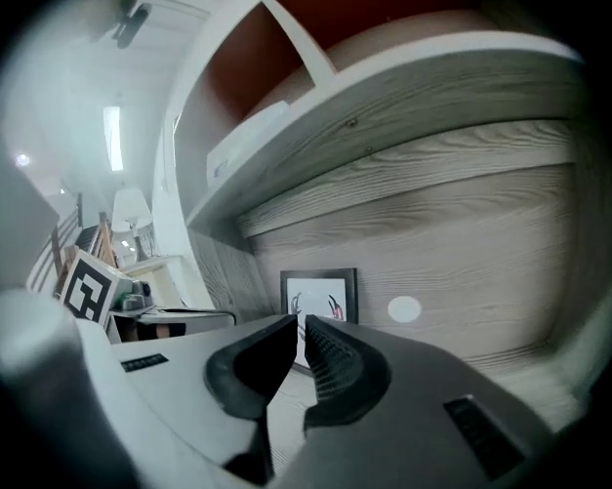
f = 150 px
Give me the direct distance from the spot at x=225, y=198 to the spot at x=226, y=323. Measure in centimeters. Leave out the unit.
15.4

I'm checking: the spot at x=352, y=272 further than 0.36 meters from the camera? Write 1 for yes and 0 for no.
0

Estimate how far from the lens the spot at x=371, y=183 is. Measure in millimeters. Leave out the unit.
164

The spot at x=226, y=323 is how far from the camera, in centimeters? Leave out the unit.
14.7

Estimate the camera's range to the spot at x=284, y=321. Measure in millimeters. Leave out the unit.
97

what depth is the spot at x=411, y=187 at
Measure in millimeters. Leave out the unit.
143

